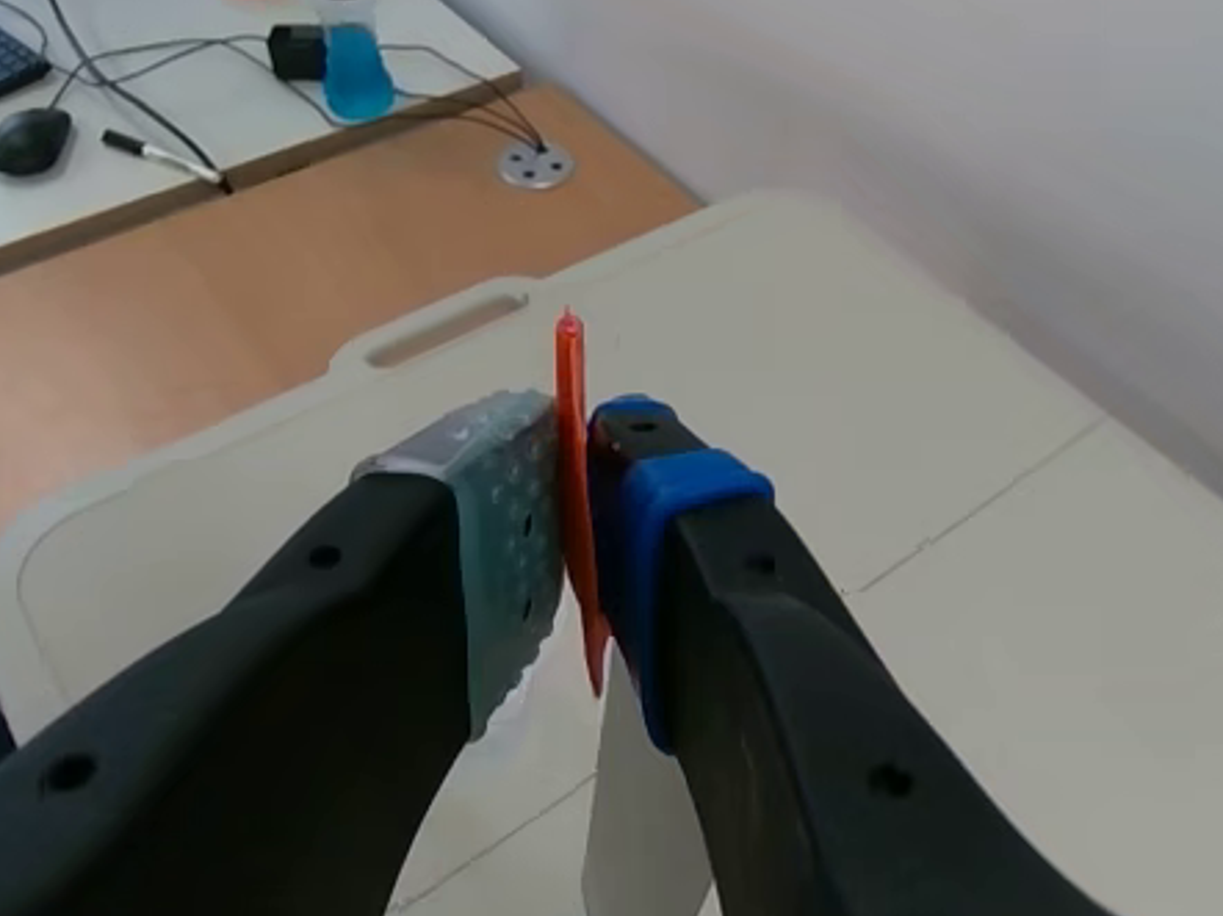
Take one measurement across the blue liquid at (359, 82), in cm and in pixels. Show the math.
Physical span ≈ 9.3 cm
Endpoints: (359, 26), (359, 120)
Span in the image = 120 − 26 = 94 px
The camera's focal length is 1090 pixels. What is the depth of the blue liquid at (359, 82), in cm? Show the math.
Distance = focal length × physical span / span in the image = 1090 × 9.3 / 94 = 107.8 cm
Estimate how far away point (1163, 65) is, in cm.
63.8
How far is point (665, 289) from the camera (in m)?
0.66
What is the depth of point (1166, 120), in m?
0.65
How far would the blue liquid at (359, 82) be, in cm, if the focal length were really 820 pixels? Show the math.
Distance = focal length × physical span / span in the image = 820 × 9.3 / 94 = 81.1 cm
